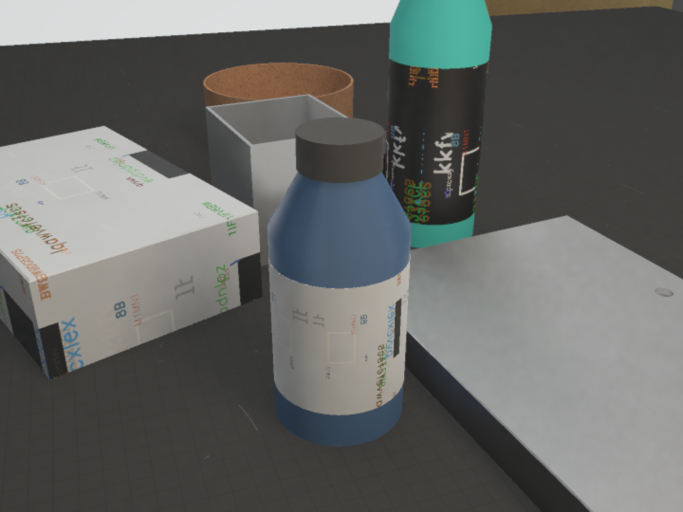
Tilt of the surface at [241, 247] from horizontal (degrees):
90°
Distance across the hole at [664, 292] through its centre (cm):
0.8 centimeters
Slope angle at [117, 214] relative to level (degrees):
0°
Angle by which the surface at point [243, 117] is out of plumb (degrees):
0°
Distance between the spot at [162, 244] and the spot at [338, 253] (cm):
11.4 centimeters
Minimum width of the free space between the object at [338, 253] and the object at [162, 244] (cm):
6.3 centimeters
